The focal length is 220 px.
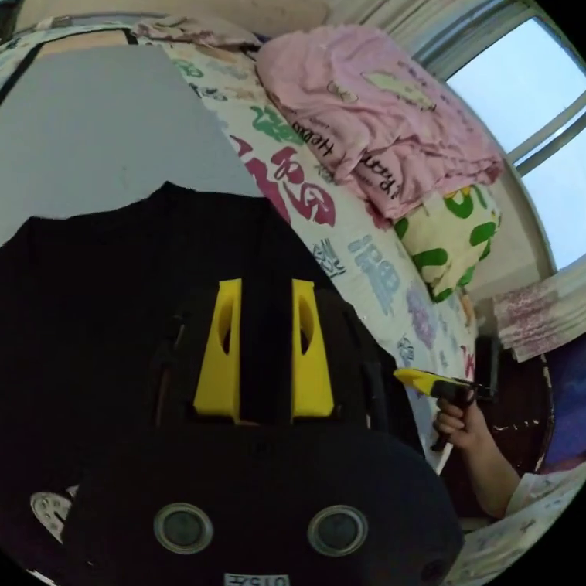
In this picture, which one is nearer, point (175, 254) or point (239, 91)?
point (175, 254)

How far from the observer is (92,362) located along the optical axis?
0.432ft

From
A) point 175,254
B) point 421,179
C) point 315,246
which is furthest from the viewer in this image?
point 421,179

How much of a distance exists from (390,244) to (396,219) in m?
0.111

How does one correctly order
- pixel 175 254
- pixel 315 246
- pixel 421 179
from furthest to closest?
1. pixel 421 179
2. pixel 315 246
3. pixel 175 254

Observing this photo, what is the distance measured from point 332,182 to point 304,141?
15.3 centimetres

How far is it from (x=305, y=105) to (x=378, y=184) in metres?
0.312

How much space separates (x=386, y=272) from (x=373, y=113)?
442mm

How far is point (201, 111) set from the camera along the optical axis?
1.066ft

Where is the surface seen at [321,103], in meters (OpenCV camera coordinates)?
(0.099, -0.524, 0.466)

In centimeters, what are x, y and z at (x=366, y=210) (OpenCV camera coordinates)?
(20.2, -21.8, 54.7)

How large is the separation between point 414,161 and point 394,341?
18.92 inches

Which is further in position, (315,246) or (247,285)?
(315,246)

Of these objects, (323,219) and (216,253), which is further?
(323,219)

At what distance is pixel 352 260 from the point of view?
0.420 meters

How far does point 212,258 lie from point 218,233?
3.5cm

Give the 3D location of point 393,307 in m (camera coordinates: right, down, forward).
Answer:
(0.220, 0.033, 0.453)

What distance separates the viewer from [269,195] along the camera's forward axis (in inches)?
13.46

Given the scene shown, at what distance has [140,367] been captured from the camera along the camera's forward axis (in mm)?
158

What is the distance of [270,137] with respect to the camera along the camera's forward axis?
1.395ft

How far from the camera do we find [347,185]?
0.527 meters

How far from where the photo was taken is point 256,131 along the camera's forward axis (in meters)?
0.405

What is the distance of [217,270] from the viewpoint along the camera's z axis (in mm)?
231
